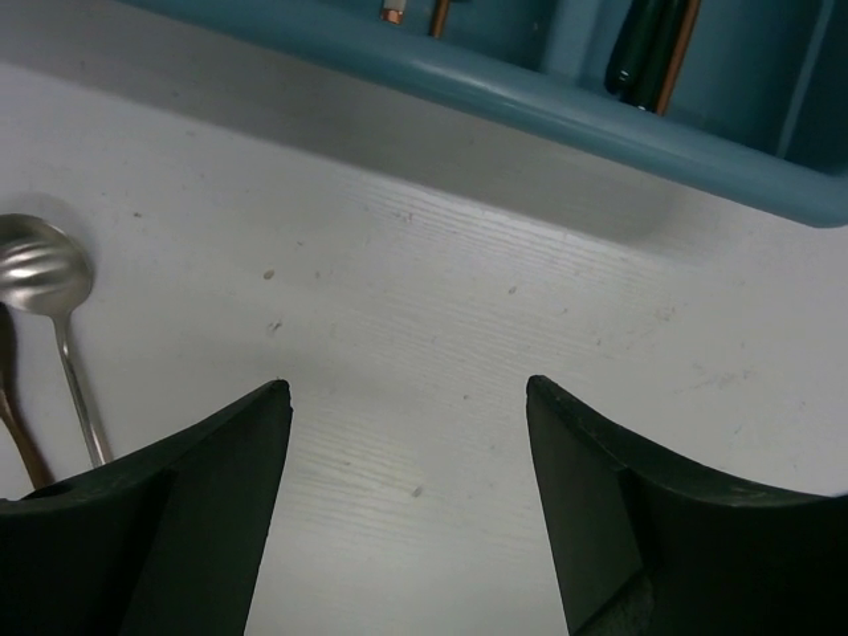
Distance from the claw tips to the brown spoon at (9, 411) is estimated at 22.8 cm.
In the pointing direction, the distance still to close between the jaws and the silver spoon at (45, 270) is 9.2 cm.
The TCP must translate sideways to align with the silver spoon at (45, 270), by 17.1 cm left.
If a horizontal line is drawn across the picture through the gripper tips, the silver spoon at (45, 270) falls above it.
